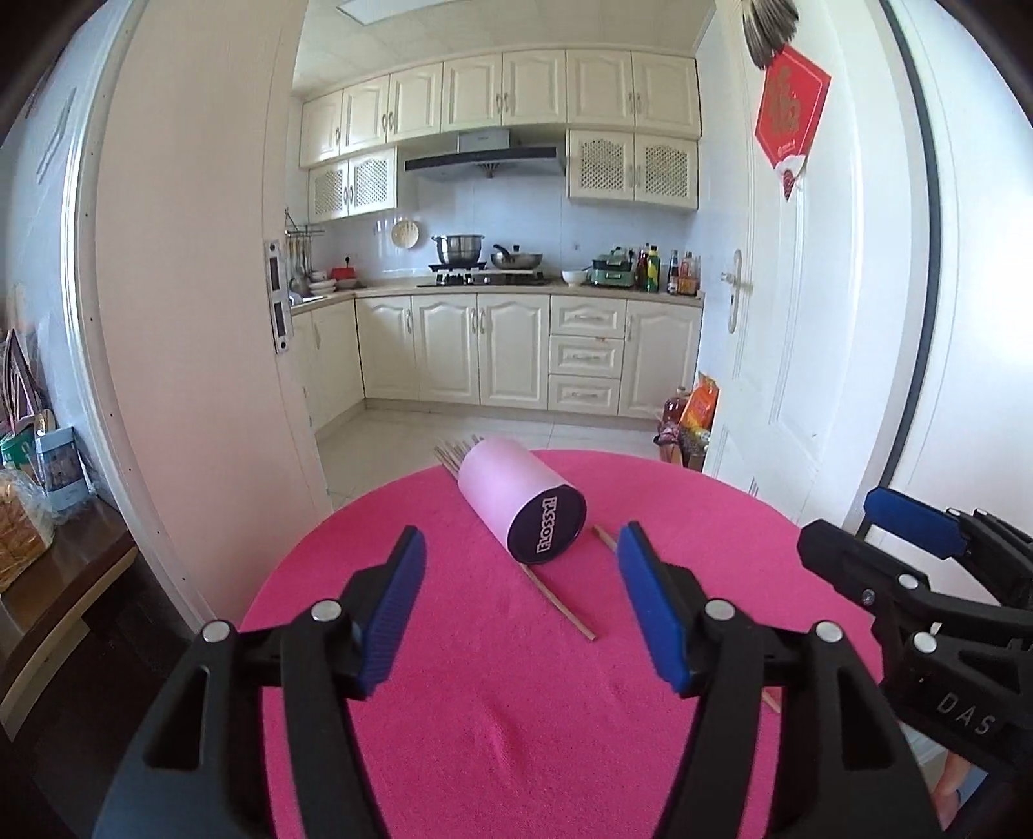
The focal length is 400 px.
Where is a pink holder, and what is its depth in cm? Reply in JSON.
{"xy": [532, 511], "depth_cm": 30.5}
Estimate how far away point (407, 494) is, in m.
0.419
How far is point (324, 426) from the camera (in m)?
2.002
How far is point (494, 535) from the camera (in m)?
0.365
